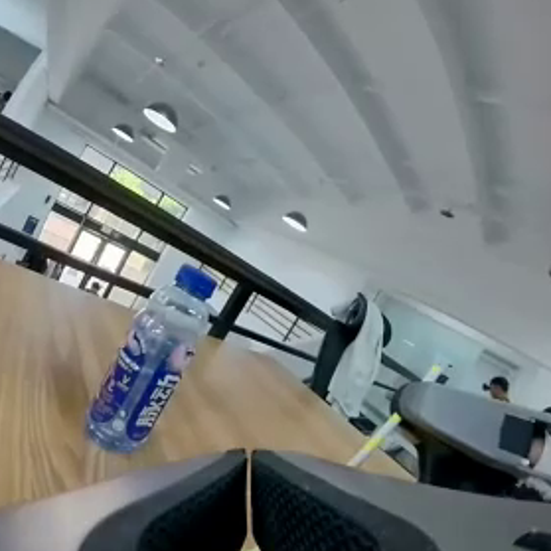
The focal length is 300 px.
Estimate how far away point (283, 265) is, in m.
6.730
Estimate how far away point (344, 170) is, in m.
5.159
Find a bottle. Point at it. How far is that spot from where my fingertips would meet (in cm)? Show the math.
Where the fingertips would meet: pixel (266, 447), depth ≈ 11.0 cm
Bottle: pixel (141, 366), depth ≈ 26.6 cm
Forward = object depth − fingertip depth = 26.6 − 11.0 = 15.6 cm
Right of the fingertips ≈ -10.5 cm
Down from the fingertips ≈ -0.2 cm
Total distance = √(forward² + right² + down²) = √(15.6² + (-10.5)² + (-0.2)²) = 18.8 cm
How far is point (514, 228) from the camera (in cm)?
357.5
